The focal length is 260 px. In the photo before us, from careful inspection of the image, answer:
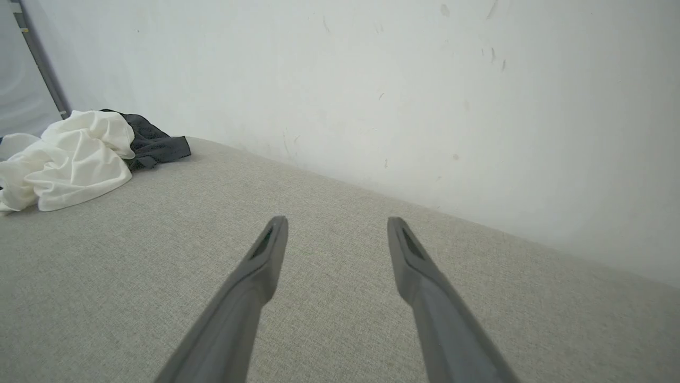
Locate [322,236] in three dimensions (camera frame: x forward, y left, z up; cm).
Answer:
(30.7, 1.8, -5.4)

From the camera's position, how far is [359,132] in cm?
52.7

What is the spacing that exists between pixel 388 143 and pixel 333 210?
21.6 cm

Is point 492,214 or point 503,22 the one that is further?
point 492,214

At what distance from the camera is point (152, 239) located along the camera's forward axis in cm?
28.7

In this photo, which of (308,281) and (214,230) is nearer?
(308,281)

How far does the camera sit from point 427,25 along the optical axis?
0.383 metres

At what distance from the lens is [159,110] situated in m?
0.868

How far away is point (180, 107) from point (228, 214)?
0.646 m

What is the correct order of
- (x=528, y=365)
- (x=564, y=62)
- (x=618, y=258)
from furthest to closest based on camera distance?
(x=618, y=258), (x=564, y=62), (x=528, y=365)

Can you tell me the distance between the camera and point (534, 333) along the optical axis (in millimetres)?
221

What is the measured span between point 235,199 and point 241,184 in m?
0.048

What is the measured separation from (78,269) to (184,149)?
0.259m

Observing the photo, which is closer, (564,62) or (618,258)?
(564,62)

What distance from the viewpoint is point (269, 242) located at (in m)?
0.092

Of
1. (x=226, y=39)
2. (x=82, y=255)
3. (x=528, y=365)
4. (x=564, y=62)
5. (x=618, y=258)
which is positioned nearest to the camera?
(x=528, y=365)

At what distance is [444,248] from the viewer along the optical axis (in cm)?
30.9

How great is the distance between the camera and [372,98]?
47.9 centimetres

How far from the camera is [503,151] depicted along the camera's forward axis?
0.412 meters

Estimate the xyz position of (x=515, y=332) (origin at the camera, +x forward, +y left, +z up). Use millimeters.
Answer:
(219, -153, -123)

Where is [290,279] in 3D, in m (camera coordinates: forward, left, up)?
(0.250, 0.045, -0.085)

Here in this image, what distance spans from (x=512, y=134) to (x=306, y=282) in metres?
0.372

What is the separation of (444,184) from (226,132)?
59.6 centimetres
